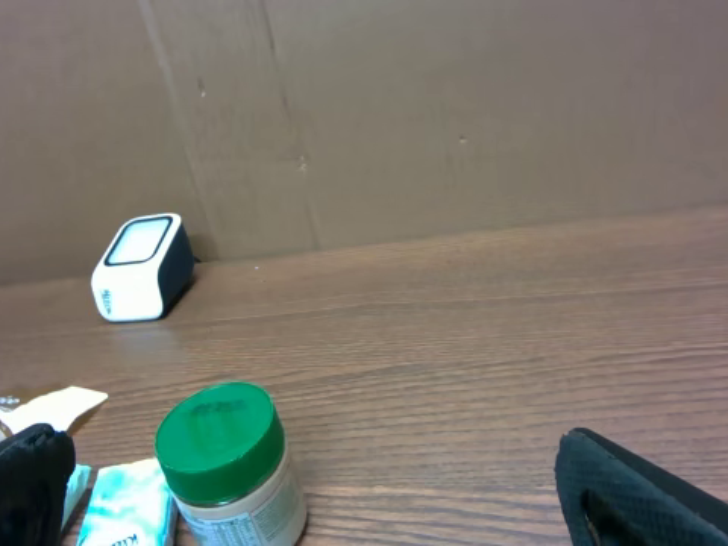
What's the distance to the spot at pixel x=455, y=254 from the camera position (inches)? 22.7
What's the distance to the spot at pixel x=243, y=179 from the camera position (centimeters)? 62.6
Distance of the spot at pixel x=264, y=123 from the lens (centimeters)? 58.8
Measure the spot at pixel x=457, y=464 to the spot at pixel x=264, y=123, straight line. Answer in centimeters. 44.6
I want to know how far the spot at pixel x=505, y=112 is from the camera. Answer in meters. 0.550
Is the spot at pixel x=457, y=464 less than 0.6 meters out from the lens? yes
